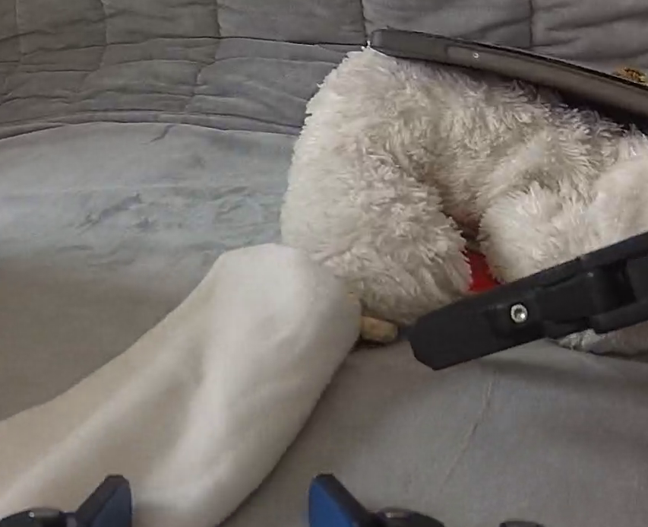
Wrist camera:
Seen from the camera, point <204, 166> lies at a depth of 41 centimeters.
The z-distance from the camera to point <629, 269> is 12 centimeters.
Along the camera's viewing axis, point <543, 414> is 20 centimeters out.
The estimated depth of point <597, 264> from the camera is 13 centimeters.
In the real scene, point <384, 360> and point <204, 166> are separated by 24 centimeters, point to point.
The Euclidean distance from point <543, 414> to point <629, 269> measures 9 centimeters.
Comparing point <384, 360> and point <153, 178>, the smaller distance from the camera belongs to point <384, 360>.
The image puts point <17, 353> at a depth of 22 centimeters.
